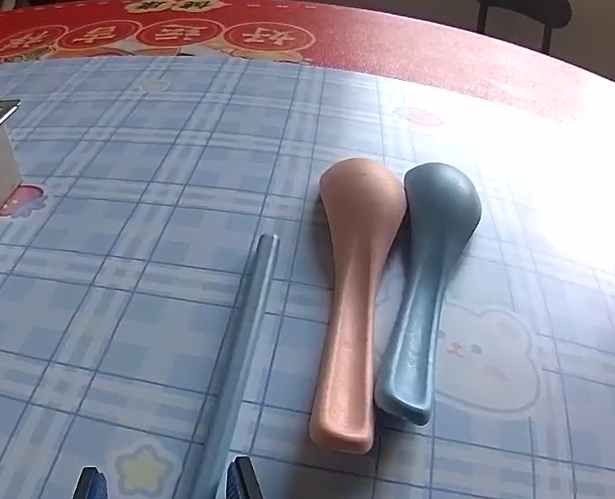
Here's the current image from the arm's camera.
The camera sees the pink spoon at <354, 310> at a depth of 16.1cm.
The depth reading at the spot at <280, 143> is 24.8cm.
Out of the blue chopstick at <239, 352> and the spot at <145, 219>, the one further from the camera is the spot at <145, 219>.
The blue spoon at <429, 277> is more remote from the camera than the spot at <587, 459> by 3.8cm.
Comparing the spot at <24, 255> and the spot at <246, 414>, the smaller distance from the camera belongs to the spot at <246, 414>.
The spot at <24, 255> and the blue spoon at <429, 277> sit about 14.9cm from each other.
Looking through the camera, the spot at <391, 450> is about 13.1cm away.
